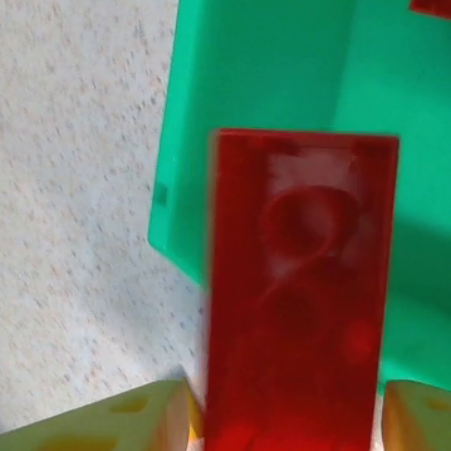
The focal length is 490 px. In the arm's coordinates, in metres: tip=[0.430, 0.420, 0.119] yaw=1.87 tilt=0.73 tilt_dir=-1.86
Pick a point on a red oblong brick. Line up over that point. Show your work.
Red oblong brick: at (300, 304)
Where the gripper would land: (284, 403)
Error right in the picture ≈ 0.004 m
Error up in the picture ≈ 0.019 m
Picture right, in the arm's axes = (cos(yaw), sin(yaw)) = (cos(1.87), sin(1.87)) = (-0.295, 0.956)
Picture up, in the arm's axes = (-sin(yaw), cos(yaw)) = (-0.956, -0.295)
Move = error right × picture right + error up × picture up = 0.004 × (-0.295, 0.956) + 0.019 × (-0.956, -0.295) = (-0.019, -0.002) m
New position = tip + move = (0.430, 0.420) + (-0.019, -0.002) = (0.411, 0.418) m
Length of the move = √((-0.019)² + (-0.002)²) = 0.019 m
Lined up already (within 0.02 m)? 0.019 < 0.02, so yes
